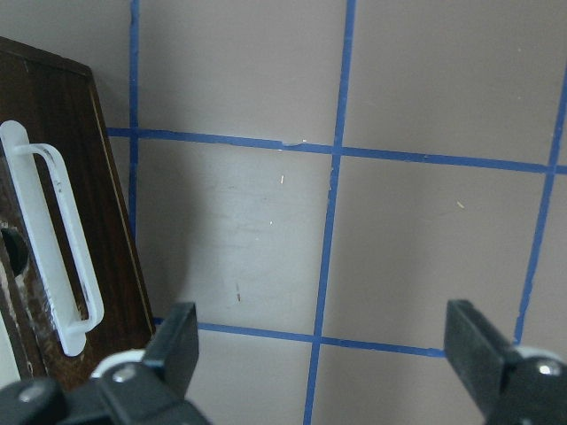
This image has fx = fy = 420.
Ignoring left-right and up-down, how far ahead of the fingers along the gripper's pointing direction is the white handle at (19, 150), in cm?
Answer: 17.3 centimeters
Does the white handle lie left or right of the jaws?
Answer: left
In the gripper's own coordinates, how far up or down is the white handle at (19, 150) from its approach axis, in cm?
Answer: up: 5.0 centimeters
